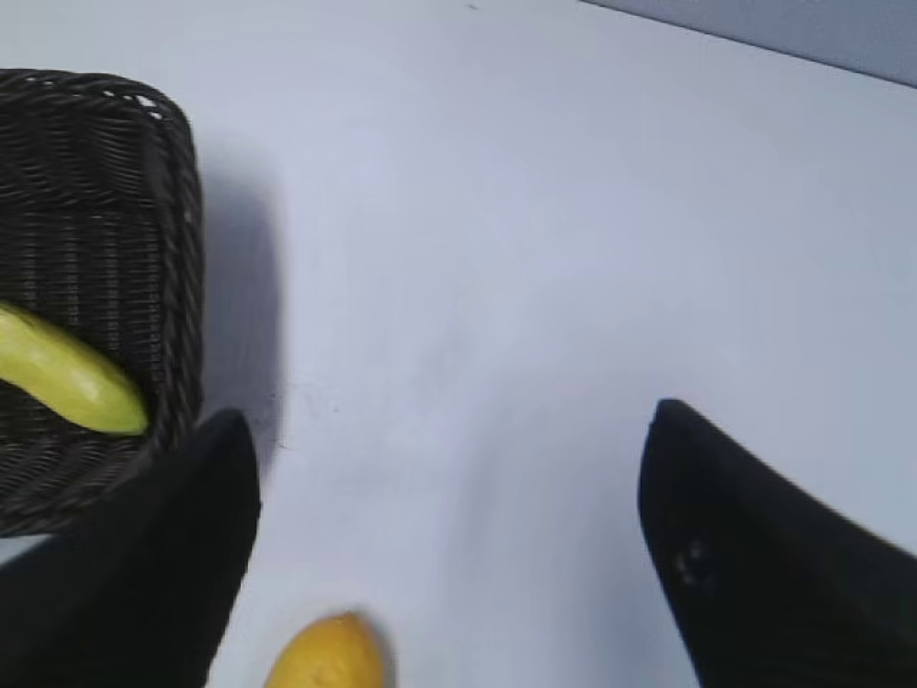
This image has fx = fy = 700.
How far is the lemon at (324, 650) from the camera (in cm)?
36.5
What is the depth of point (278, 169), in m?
0.399
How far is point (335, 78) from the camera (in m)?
0.406
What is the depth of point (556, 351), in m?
0.408
